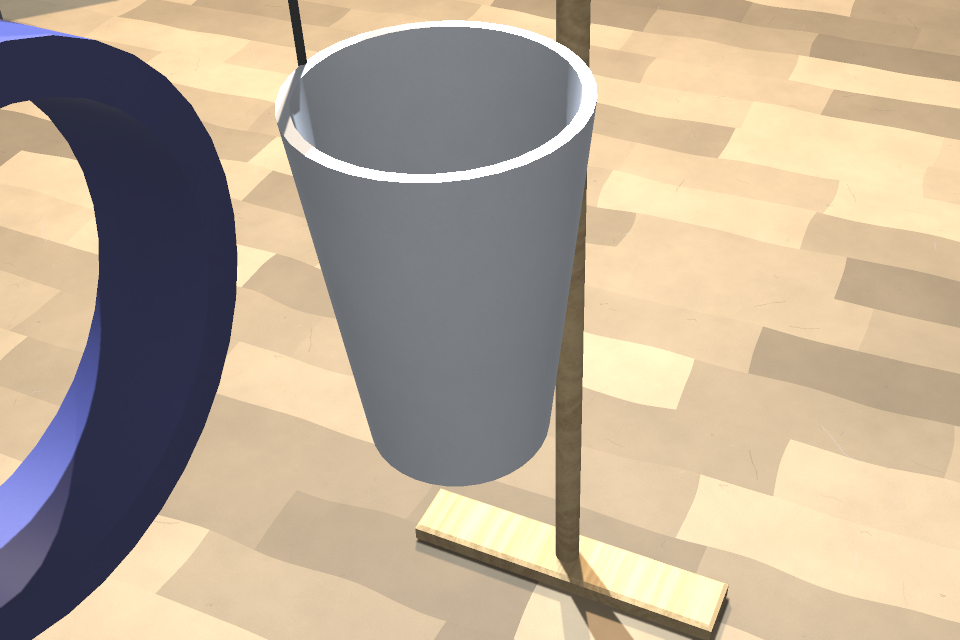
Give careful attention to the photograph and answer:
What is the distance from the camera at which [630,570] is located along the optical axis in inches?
22.89

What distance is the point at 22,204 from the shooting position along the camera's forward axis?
2.880 ft

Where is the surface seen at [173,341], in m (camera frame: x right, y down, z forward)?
(-0.053, 0.004, 0.202)

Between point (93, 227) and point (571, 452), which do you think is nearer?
point (571, 452)

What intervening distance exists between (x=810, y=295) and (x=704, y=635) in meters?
0.282

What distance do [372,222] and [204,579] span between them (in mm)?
426

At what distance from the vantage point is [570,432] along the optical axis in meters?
0.526

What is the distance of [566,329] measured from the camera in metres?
0.486

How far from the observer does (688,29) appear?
1.050 metres

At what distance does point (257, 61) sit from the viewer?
1037 mm

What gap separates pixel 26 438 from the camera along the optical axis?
2.255 ft

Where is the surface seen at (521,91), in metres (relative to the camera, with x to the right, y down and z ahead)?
(0.009, -0.052, 0.265)

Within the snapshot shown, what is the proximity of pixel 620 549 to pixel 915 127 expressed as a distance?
19.45 inches

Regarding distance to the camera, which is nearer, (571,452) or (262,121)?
(571,452)

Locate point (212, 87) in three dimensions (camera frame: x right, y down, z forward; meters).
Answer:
(-0.232, -0.201, 1.004)

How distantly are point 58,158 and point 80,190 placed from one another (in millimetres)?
56

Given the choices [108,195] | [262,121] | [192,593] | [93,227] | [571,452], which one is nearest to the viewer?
[108,195]

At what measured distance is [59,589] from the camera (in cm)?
18.2

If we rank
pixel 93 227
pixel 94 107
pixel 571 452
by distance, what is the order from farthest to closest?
pixel 93 227
pixel 571 452
pixel 94 107

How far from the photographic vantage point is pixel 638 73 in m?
0.992

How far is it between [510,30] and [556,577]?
0.378m

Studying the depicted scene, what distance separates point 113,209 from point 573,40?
23.6 centimetres
